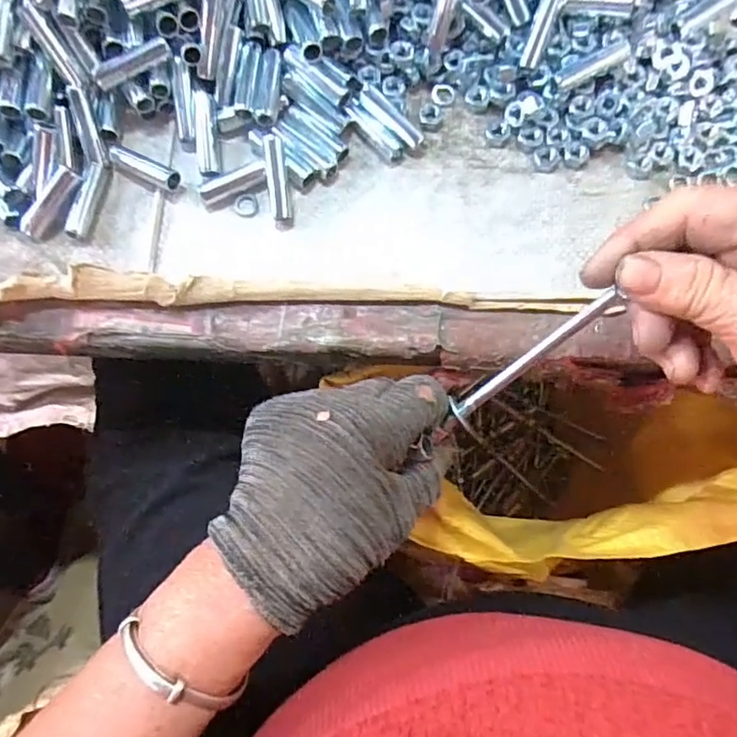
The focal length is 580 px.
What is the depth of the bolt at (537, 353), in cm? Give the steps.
Edges: (451, 417), (615, 288)
Physical size ≈ 9.3 cm
Size in pixels = √((615 − 451)² + (417 − 288)²) = 209 px
Distance = focal length × physical size / size in pixels = 580 × 9.3 / 209 = 25.8 cm
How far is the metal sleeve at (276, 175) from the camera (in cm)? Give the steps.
Edges: (270, 133), (285, 228)
Physical size ≈ 5.2 cm
Size in pixels = √((285 − 270)² + (228 − 133)²) = 96 px
Distance = focal length × physical size / size in pixels = 580 × 5.2 / 96 = 31.4 cm
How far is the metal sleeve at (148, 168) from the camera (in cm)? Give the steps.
Edges: (108, 151), (179, 184)
Physical size ≈ 4.4 cm
Size in pixels = √((179 − 108)² + (184 − 151)²) = 78 px
Distance = focal length × physical size / size in pixels = 580 × 4.4 / 78 = 32.7 cm
